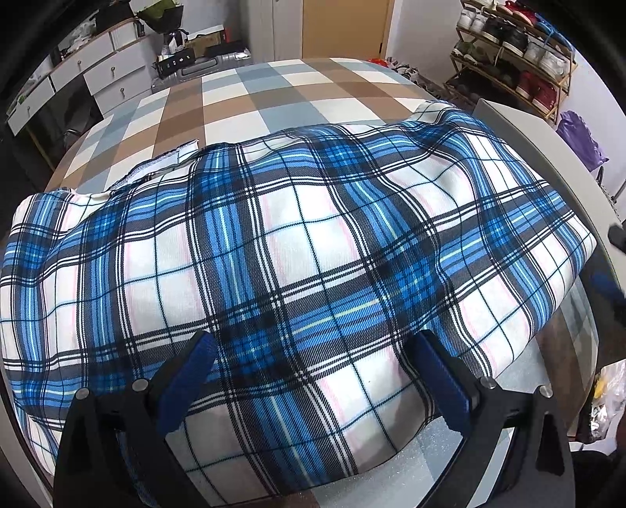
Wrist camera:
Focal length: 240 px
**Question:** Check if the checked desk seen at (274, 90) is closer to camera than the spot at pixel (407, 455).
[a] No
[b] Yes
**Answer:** [a] No

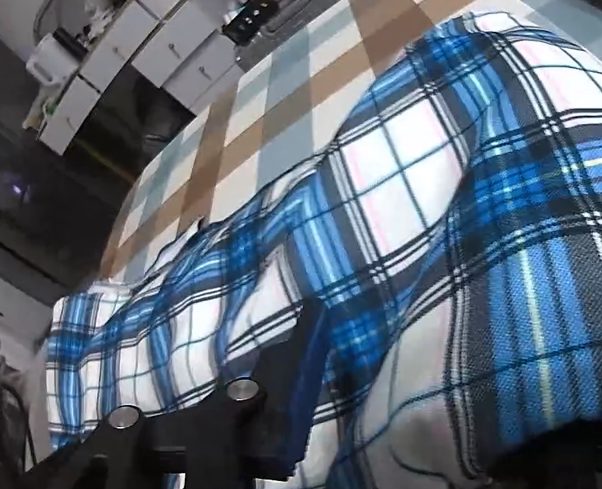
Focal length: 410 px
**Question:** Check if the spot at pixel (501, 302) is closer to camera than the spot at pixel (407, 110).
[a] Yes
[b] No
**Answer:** [a] Yes

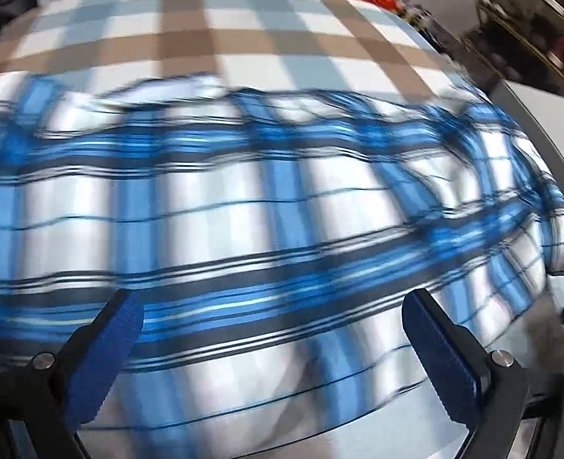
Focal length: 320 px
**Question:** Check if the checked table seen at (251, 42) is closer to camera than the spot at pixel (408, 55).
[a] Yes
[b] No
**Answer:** [a] Yes

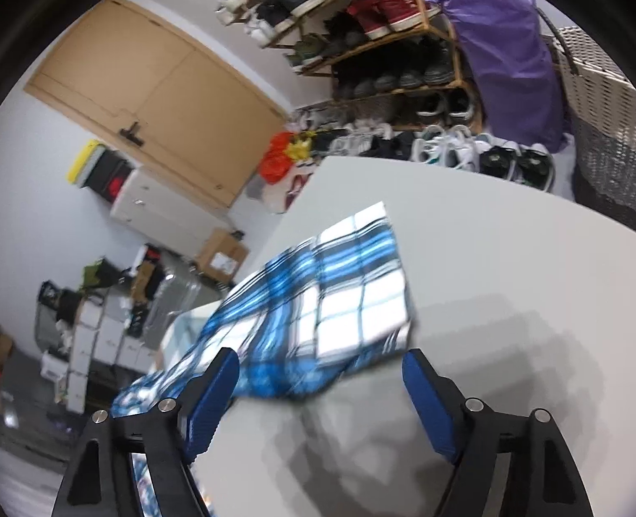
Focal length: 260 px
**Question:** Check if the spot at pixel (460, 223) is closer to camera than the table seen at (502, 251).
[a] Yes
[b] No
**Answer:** [b] No

